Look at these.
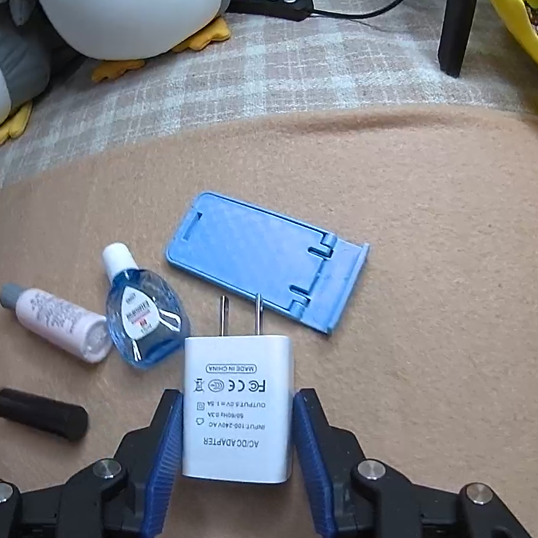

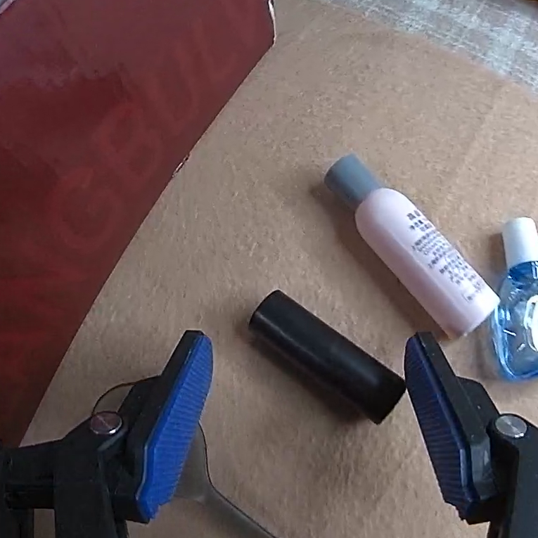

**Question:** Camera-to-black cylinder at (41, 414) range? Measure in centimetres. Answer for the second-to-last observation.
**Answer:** 13.8cm

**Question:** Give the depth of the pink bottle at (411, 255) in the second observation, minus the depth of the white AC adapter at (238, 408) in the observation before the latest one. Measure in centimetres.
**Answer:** 2.2cm

